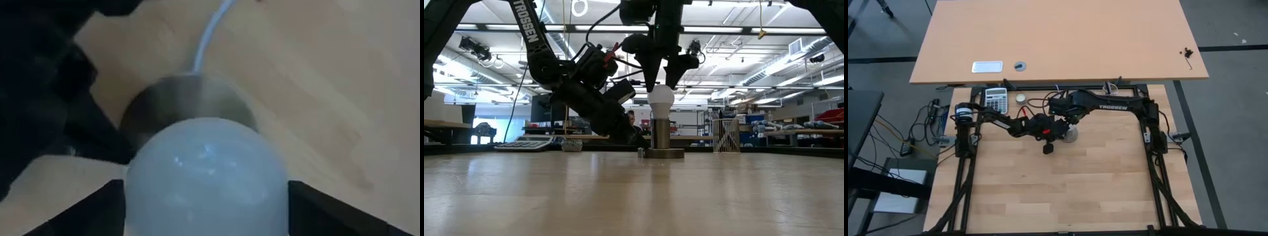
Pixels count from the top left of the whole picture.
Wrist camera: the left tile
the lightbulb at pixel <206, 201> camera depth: 10.5 centimetres
